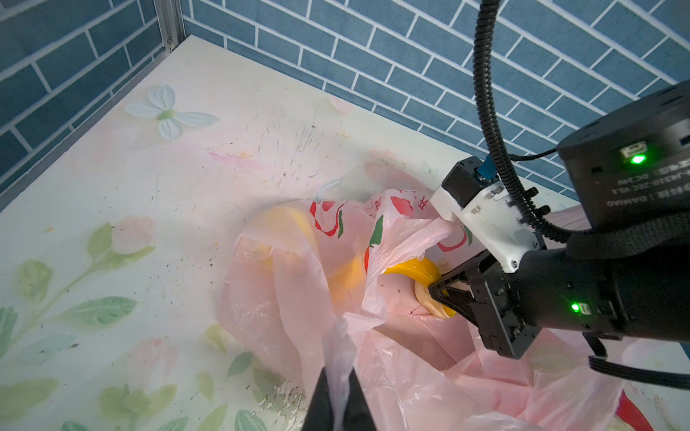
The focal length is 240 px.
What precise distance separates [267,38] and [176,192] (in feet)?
1.246

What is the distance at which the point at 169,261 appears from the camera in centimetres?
27.1

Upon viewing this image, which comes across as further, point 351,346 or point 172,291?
point 172,291

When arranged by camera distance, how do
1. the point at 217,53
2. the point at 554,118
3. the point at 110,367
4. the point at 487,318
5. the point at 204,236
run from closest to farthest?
the point at 487,318
the point at 110,367
the point at 204,236
the point at 217,53
the point at 554,118

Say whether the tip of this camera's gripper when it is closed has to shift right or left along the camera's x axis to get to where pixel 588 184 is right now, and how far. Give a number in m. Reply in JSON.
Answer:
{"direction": "right", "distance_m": 0.129}

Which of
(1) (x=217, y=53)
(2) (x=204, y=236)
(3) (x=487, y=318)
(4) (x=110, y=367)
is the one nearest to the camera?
(3) (x=487, y=318)

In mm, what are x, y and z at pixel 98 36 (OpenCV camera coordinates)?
(-352, -278, 359)

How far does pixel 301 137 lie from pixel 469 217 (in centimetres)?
33.5

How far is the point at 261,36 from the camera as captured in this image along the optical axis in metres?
0.495

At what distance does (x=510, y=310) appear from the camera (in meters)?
0.179

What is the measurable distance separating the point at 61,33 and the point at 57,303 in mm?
325

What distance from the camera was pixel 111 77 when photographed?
0.400 metres

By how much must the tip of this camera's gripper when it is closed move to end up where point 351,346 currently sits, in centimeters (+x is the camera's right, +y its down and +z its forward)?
(0.7, -1.2, -0.2)

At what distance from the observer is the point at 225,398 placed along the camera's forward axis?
9.00 inches

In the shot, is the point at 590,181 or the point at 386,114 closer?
the point at 590,181

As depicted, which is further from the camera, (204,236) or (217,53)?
(217,53)

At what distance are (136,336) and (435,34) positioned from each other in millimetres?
625

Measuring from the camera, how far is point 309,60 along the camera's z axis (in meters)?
0.518

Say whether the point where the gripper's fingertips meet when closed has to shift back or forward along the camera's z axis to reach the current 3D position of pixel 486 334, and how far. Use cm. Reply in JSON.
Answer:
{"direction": "forward", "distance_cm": 9.4}

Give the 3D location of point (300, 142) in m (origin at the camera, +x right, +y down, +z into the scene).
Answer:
(-0.064, -0.154, 0.430)

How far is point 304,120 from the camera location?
1.521 feet

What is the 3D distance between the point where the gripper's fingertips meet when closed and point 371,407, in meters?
0.127

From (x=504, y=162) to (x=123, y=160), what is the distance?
16.38 inches

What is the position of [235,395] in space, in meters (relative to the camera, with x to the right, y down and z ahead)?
(-0.097, 0.142, 0.232)

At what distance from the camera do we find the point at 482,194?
0.188 metres

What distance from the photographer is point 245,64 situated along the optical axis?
0.487 metres

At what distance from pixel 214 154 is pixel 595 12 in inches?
25.93
